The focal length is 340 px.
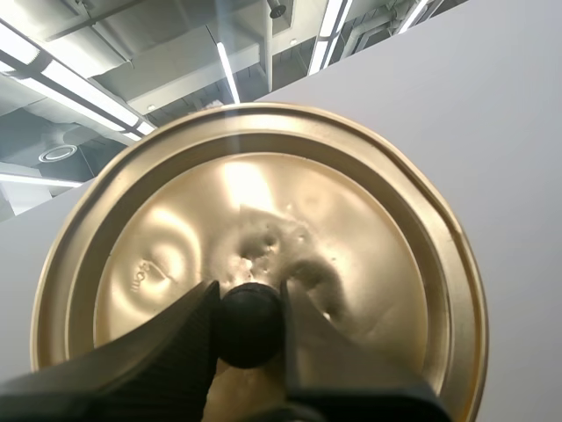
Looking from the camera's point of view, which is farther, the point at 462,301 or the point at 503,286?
the point at 503,286

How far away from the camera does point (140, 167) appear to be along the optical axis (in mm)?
136

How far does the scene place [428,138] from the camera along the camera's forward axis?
0.938 ft

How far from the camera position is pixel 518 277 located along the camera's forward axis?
25.1cm

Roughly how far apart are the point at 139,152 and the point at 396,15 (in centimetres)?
296.9

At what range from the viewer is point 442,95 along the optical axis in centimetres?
28.2

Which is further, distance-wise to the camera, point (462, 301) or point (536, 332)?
point (536, 332)

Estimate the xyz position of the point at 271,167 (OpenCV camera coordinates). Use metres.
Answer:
(-0.006, -0.018, 0.142)

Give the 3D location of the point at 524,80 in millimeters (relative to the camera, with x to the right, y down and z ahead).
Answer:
(197, -108, 280)

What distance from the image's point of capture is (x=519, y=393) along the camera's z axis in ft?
0.750

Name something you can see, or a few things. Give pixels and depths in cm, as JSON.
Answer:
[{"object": "lid", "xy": [351, 229], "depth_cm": 13.7}]

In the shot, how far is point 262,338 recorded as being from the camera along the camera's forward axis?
0.114 metres

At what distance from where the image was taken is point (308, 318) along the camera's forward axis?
0.291 ft

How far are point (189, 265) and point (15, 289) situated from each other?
185 mm

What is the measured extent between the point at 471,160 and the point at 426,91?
7.0cm

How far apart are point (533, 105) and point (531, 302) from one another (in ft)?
0.514

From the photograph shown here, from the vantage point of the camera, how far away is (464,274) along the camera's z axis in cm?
12.7
